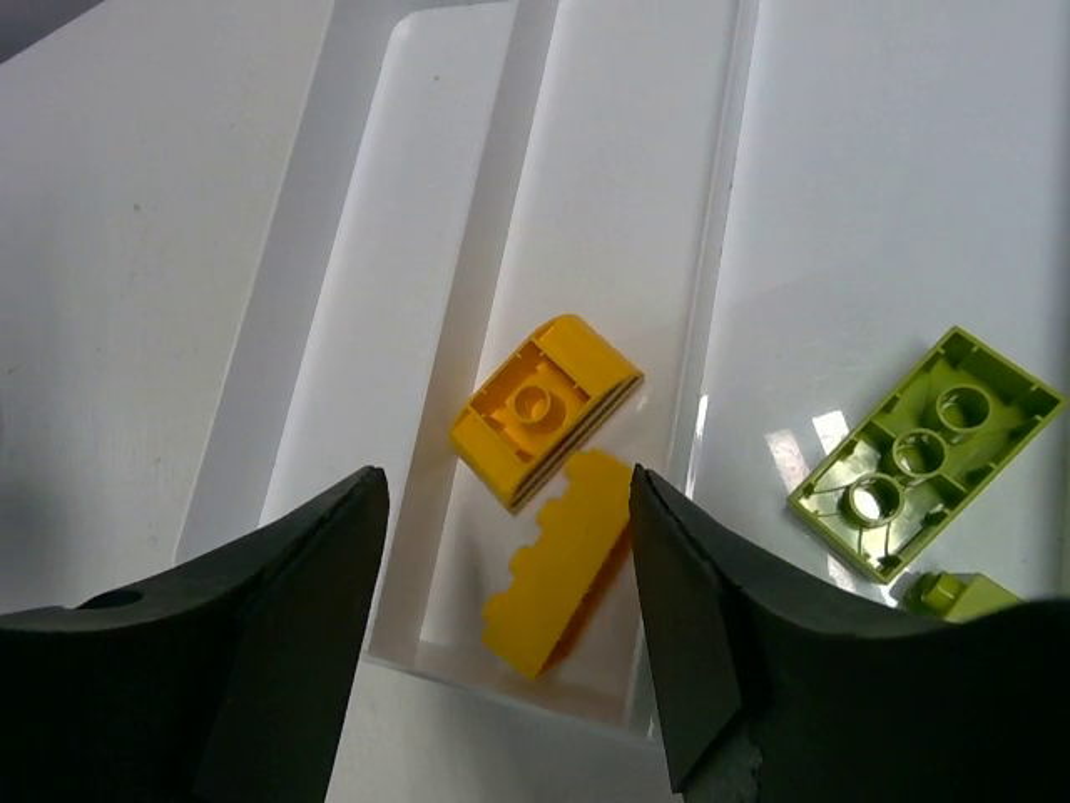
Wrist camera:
Question: Please tell me the depth of the orange lego at (532, 414) as seen from the camera. Roughly is fine.
Answer: Close to 8 inches.

Question: Say the depth of the green lego at (967, 409). Roughly is fine.
Answer: 7 inches.

Question: distance from the orange lego at (532, 414) to the green lego at (967, 409)? Roughly is fine.
Answer: roughly 5 inches

